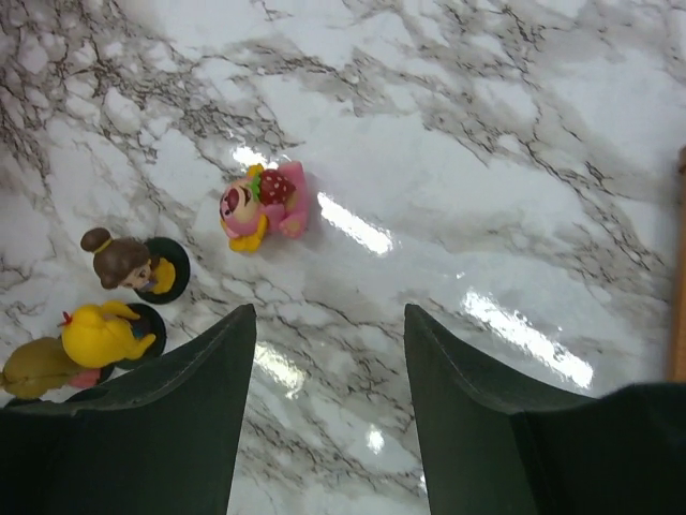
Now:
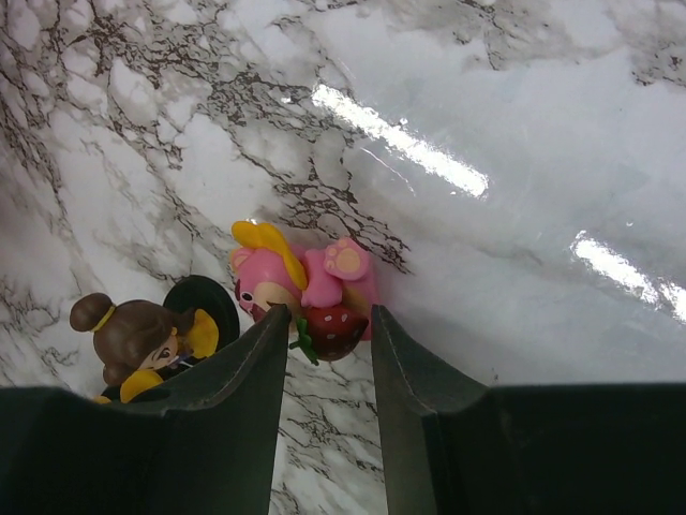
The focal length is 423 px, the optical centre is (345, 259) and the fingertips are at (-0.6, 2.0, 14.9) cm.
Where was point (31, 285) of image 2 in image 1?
[5, 251]
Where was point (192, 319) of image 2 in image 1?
[158, 261]
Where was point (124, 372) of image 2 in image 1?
[116, 279]
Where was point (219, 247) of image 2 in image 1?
[179, 216]
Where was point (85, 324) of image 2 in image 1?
[92, 245]
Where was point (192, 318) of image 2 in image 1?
[158, 260]
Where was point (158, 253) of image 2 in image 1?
[129, 222]
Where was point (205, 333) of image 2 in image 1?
[166, 271]
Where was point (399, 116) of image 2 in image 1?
[304, 138]
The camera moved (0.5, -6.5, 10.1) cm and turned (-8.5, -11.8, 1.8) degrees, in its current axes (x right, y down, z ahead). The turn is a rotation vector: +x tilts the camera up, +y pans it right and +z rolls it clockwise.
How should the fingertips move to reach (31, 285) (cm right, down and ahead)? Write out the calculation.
In image 1: (5, 251)
Lens distortion: small
With the camera's turn undone = (5, 251) rotated by (8.5, 11.8, -1.8) degrees = (126, 201)
Parallax in x = 126 − 31 = 95 px
Pixels from centre = 126 − 345 = -219 px
Depth = (focal length × move right − pixels from centre × move ahead) / parallax = (423 × 0.5 − (-219) × 10.1) / 95 = (211.5 − (-2211.9)) / 95 = 2423.4 / 95 = 25.5 cm
Right of the camera ≈ -19.3 cm
Down from the camera ≈ 1.6 cm
From the fingertips = (right, down, depth) − fingertips = (-19.3, 1.6, 25.5) − (-0.6, 2.0, 14.9) = (-18.7, -0.4, 10.6) cm
Between the fingers? no
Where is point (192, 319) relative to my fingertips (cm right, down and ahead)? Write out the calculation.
In image 1: (158, 261)
Lens distortion: small
With the camera's turn undone = (158, 261) rotated by (8.5, 11.8, -1.8) degrees = (253, 204)
Parallax in y = 204 − 319 = -115 px
Pixels from centre = 204 − 259 = -55 px
Depth = (focal length × move down − pixels from centre × move ahead) / parallax = (423 × (-6.5) − (-55) × 10.1) / (-115) = (-2749.5 − (-555.5)) / (-115) = -2194 / (-115) = 19.1 cm
Right of the camera = (x − centre x) × depth / focal length = (192 − 345) × 19.1 / 423 = -6.9 cm
Down from the camera = (y − centre y) × depth / focal length = (319 − 259) × 19.1 / 423 = 2.7 cm
From the fingertips = (right, down, depth) − fingertips = (-6.9, 2.7, 19.1) − (-0.6, 2.0, 14.9) = (-6.3, 0.7, 4.2) cm
Between the fingers? no
